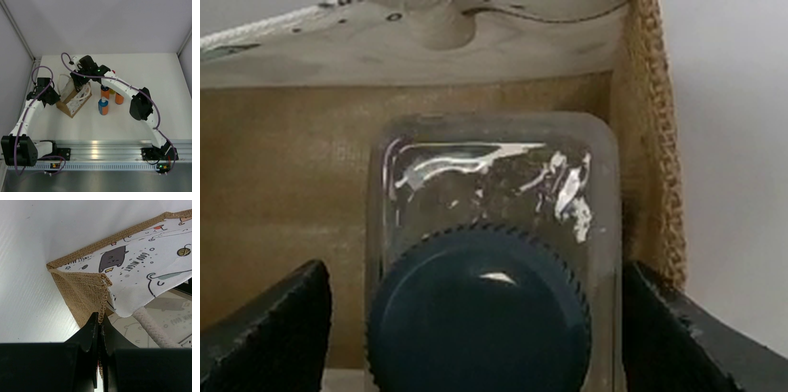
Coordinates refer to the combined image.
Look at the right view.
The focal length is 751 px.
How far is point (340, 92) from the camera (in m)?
0.297
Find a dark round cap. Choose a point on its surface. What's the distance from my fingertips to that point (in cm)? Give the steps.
Where the fingertips would meet: at (471, 272), depth ≈ 14.9 cm
Dark round cap: at (479, 339), depth ≈ 11.5 cm
Ahead = object depth − fingertip depth = 11.5 − 14.9 = -3.4 cm
Right of the fingertips ≈ 0.2 cm
Down from the fingertips ≈ 0.6 cm
Straight-line distance = √(ahead² + right² + down²) = √((-3.4)² + 0.2² + 0.6²) = 3.5 cm
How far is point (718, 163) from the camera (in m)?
0.287
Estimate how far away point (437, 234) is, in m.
0.121
